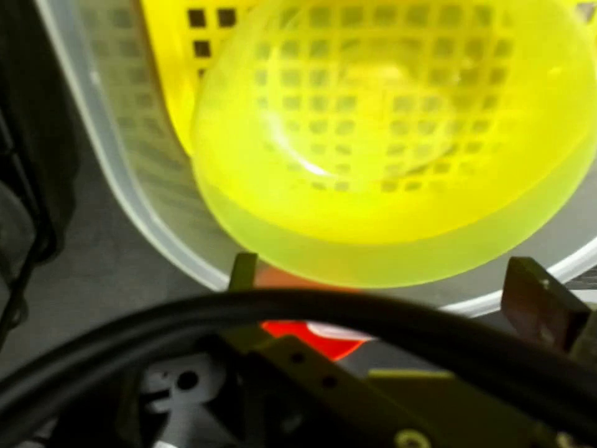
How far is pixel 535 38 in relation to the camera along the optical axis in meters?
0.158

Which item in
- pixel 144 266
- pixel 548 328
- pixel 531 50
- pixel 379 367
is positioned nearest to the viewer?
pixel 548 328

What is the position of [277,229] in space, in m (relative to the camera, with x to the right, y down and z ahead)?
(-0.008, 0.002, 0.180)

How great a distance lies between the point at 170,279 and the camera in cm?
29.3

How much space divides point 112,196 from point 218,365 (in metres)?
0.165

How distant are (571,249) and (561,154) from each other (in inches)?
4.88

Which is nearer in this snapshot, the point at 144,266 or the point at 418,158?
the point at 418,158

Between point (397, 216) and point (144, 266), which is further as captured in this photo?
point (144, 266)

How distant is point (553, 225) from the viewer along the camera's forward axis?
0.242 meters

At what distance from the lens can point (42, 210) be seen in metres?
0.201

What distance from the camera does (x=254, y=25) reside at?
15.8cm

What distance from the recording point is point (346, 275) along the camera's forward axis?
0.559ft

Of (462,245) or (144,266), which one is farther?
(144,266)

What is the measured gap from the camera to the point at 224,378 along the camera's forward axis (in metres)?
0.115

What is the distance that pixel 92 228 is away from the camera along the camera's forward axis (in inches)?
10.37

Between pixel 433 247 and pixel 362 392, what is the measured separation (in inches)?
3.98

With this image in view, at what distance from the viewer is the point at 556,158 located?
0.155 metres

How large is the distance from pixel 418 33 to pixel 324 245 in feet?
0.277

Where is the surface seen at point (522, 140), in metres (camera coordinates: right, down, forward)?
(0.082, -0.031, 0.167)

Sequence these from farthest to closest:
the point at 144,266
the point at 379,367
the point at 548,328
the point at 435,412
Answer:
the point at 379,367, the point at 144,266, the point at 548,328, the point at 435,412

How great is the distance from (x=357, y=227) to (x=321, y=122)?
45 millimetres

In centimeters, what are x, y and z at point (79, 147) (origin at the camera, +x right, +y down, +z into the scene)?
(-10.6, -3.7, 22.1)

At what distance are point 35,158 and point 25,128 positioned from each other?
0.013 metres
